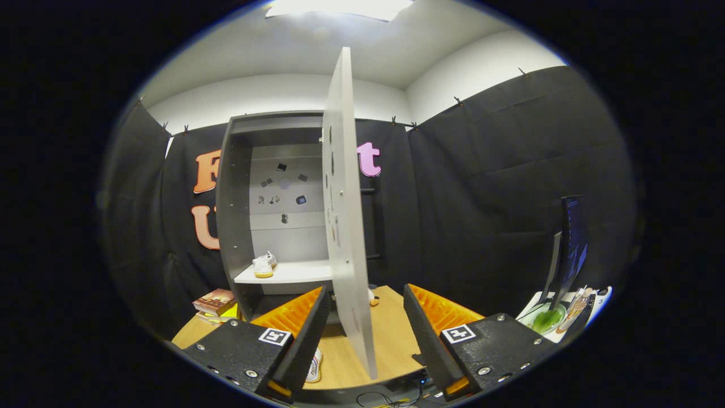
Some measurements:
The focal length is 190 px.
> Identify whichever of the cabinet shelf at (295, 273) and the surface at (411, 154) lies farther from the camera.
surface at (411, 154)
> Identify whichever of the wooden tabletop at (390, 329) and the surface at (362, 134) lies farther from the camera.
surface at (362, 134)
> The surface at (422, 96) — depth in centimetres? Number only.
153.3
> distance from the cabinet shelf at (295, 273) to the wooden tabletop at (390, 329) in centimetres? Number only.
44.1
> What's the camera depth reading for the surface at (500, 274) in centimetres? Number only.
73.2
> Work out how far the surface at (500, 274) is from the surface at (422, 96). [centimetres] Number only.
194.5
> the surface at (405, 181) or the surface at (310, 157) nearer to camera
surface at (310, 157)
